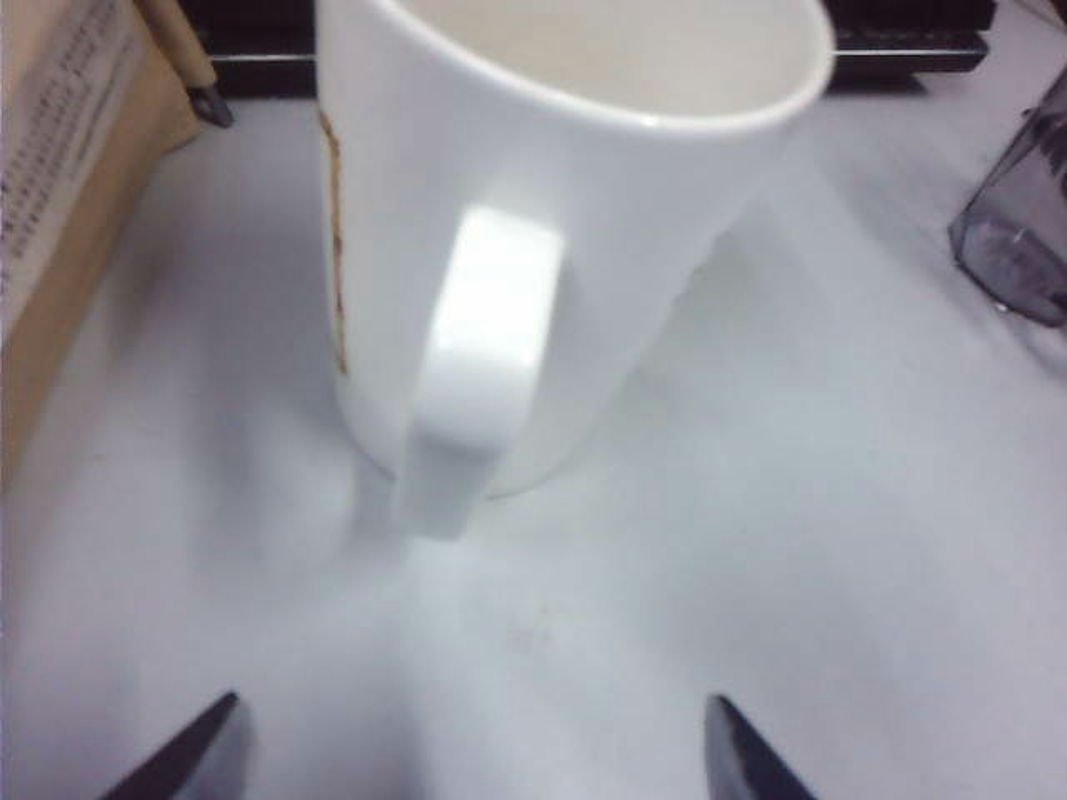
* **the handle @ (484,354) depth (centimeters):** 9.7
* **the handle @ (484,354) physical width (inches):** 0.6
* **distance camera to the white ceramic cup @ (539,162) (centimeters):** 10.1
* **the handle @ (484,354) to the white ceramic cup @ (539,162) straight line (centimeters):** 2.7
